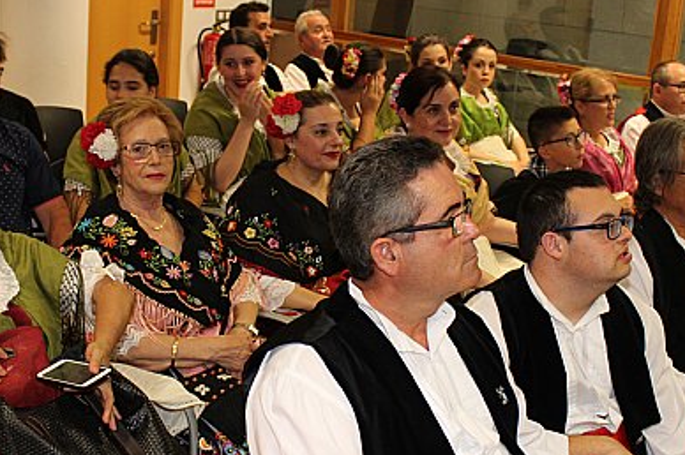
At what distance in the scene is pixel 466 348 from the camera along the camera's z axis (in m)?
2.52

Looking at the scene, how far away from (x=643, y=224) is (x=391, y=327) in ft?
4.90

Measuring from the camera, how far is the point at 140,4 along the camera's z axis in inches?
363

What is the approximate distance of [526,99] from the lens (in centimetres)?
871

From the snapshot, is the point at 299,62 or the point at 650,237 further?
the point at 299,62

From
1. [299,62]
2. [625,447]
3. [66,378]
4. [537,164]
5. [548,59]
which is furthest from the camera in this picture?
[548,59]

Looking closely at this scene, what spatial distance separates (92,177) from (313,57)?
329cm

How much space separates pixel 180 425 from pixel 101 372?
477 mm

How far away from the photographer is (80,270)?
313 cm

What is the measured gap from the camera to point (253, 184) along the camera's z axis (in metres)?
3.93

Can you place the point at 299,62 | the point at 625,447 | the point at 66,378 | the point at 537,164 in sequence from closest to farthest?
the point at 66,378, the point at 625,447, the point at 537,164, the point at 299,62

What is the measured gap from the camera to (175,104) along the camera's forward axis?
592 cm

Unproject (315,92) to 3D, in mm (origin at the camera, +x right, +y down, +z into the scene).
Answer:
(-96, -470, 4140)

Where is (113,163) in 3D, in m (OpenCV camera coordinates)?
(-0.70, -0.20, 3.62)

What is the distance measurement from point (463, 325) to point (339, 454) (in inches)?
20.7

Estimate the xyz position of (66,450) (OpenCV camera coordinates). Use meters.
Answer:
(-0.58, 0.47, 2.47)

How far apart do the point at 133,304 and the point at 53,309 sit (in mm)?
219

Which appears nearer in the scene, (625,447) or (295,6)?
(625,447)

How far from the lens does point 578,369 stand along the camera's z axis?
298cm

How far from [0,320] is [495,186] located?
2.98m

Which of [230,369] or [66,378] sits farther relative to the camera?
[230,369]

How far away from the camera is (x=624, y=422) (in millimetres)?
3025

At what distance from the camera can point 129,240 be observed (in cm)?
343
